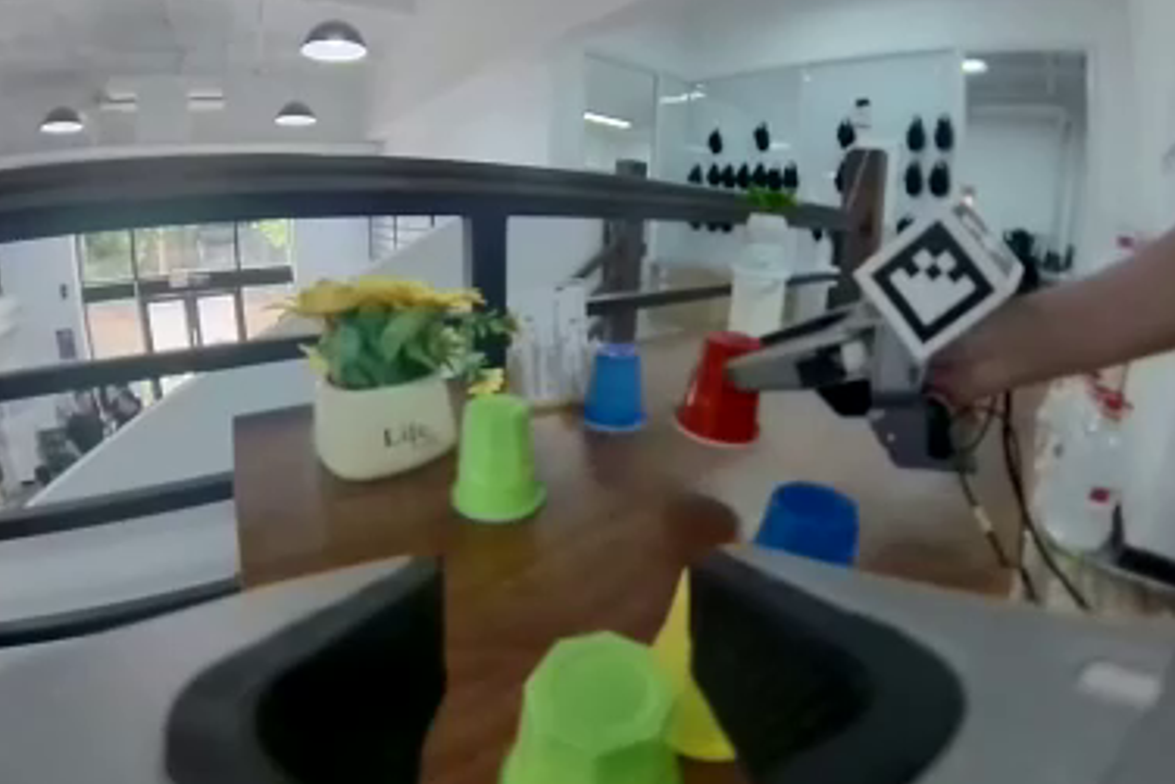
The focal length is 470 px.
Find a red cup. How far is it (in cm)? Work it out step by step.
Pixel: (717, 410)
Edge pixels: (716, 445), (720, 332)
Size in pixels = √((720 - 716)² + (445 - 332)²) = 113 px
Physical size ≈ 9.0 cm
Distance = focal length × physical size / size in pixels = 470 × 9.0 / 113 = 37.4 cm
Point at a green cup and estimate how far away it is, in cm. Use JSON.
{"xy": [585, 744], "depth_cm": 10.5}
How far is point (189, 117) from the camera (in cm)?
428.0
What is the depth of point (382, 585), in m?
0.077
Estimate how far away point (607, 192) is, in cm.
78.7
